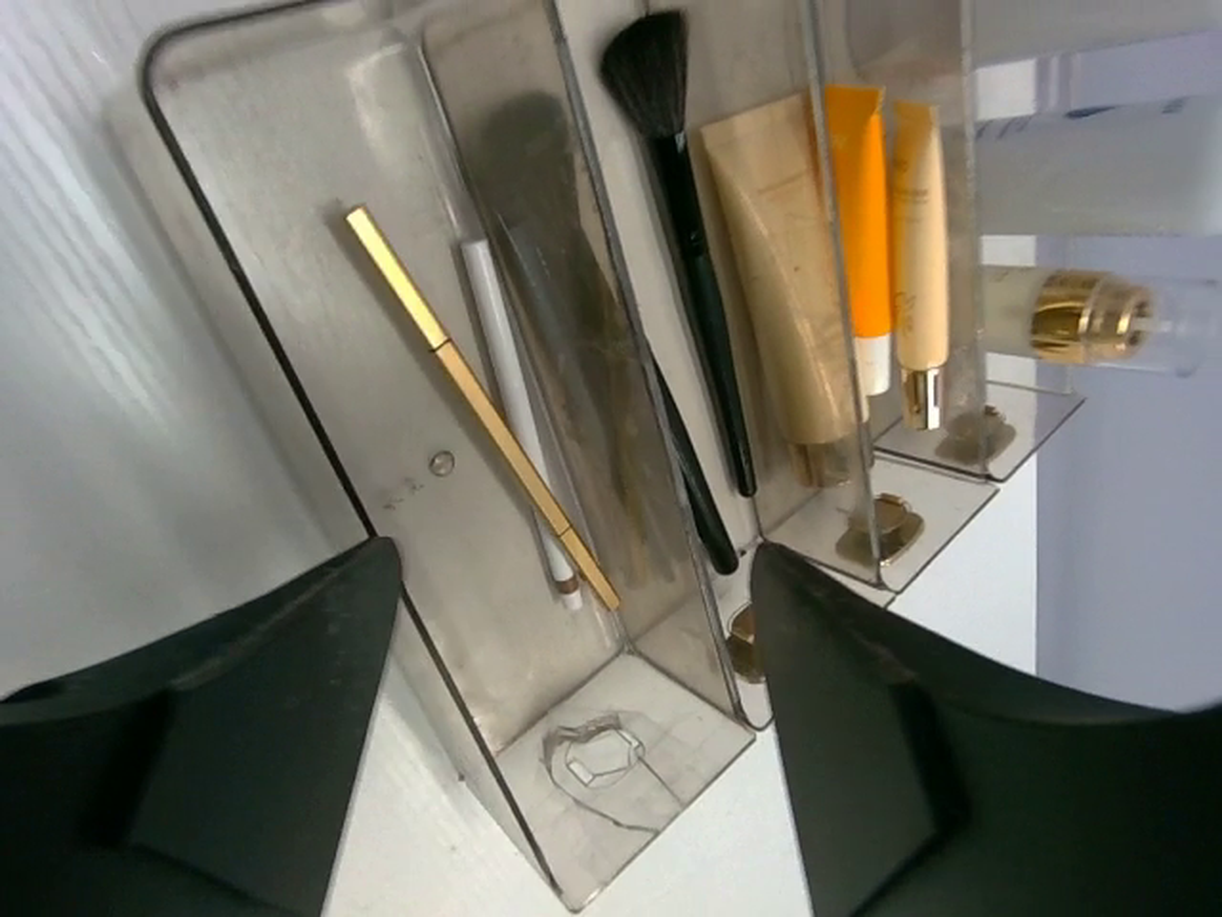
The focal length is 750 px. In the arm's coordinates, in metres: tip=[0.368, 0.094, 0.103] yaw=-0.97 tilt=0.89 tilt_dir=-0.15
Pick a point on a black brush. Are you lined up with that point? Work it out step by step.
Black brush: pixel (709, 327)
Where the gripper would land, going straight down: (392, 468)
Offset right in the picture ≈ 0.116 m
Offset up in the picture ≈ 0.035 m
Picture right, in the arm's axes = (cos(yaw), sin(yaw)) = (cos(-0.97), sin(-0.97)) = (0.565, -0.825)
Picture up, in the arm's axes = (-sin(yaw), cos(yaw)) = (0.825, 0.565)
Move = offset right × picture right + offset up × picture up = 0.116 × (0.565, -0.825) + 0.035 × (0.825, 0.565) = (0.094, -0.076) m
Goal = tip + move = (0.368, 0.094) + (0.094, -0.076) = (0.462, 0.018) m
Distance to move = √(0.094² + (-0.076)²) = 0.121 m
Lined up (within 0.02 m)? 0.121 ≥ 0.02, so no
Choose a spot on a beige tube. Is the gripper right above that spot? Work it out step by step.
Beige tube: pixel (781, 268)
Where the gripper would land, going straight down: (392, 468)
Offset right in the picture ≈ 0.134 m
Offset up in the picture ≈ 0.055 m
Picture right, in the arm's axes = (cos(yaw), sin(yaw)) = (cos(-0.97), sin(-0.97)) = (0.565, -0.825)
Picture up, in the arm's axes = (-sin(yaw), cos(yaw)) = (0.825, 0.565)
Move = offset right × picture right + offset up × picture up = 0.134 × (0.565, -0.825) + 0.055 × (0.825, 0.565) = (0.121, -0.079) m
Goal = tip + move = (0.368, 0.094) + (0.121, -0.079) = (0.489, 0.015) m
Distance to move = √(0.121² + (-0.079)²) = 0.145 m
Lined up (within 0.02 m)? 0.145 ≥ 0.02, so no
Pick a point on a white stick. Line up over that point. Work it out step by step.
White stick: pixel (512, 411)
Where the gripper would land, going straight down: (392, 468)
Offset right in the picture ≈ 0.039 m
Offset up in the picture ≈ 0.012 m
Picture right, in the arm's axes = (cos(yaw), sin(yaw)) = (cos(-0.97), sin(-0.97)) = (0.565, -0.825)
Picture up, in the arm's axes = (-sin(yaw), cos(yaw)) = (0.825, 0.565)
Move = offset right × picture right + offset up × picture up = 0.039 × (0.565, -0.825) + 0.012 × (0.825, 0.565) = (0.032, -0.025) m
Goal = tip + move = (0.368, 0.094) + (0.032, -0.025) = (0.400, 0.069) m
Distance to move = √(0.032² + (-0.025)²) = 0.041 m
Lined up to begin with (within 0.02 m)? 0.041 ≥ 0.02, so no
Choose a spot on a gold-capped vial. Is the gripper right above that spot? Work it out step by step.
Gold-capped vial: pixel (1079, 316)
Where the gripper would land, going straight down: (392, 468)
Offset right in the picture ≈ 0.234 m
Offset up in the picture ≈ 0.039 m
Picture right, in the arm's axes = (cos(yaw), sin(yaw)) = (cos(-0.97), sin(-0.97)) = (0.565, -0.825)
Picture up, in the arm's axes = (-sin(yaw), cos(yaw)) = (0.825, 0.565)
Move = offset right × picture right + offset up × picture up = 0.234 × (0.565, -0.825) + 0.039 × (0.825, 0.565) = (0.164, -0.171) m
Goal = tip + move = (0.368, 0.094) + (0.164, -0.171) = (0.532, -0.077) m
Distance to move = √(0.164² + (-0.171)²) = 0.237 m
Lined up (within 0.02 m)? 0.237 ≥ 0.02, so no
